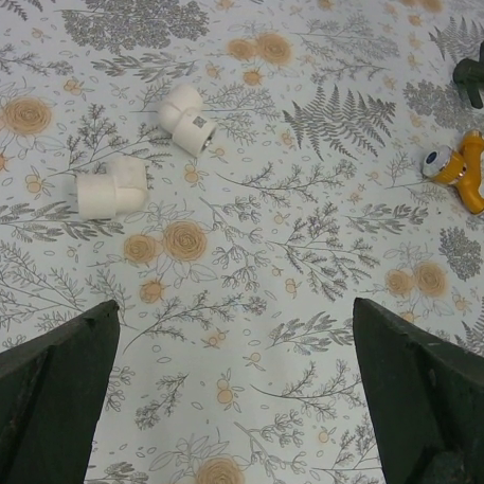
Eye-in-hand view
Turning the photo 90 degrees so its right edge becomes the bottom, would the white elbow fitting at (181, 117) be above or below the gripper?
Above

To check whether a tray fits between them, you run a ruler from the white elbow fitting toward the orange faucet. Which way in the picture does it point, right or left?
Right

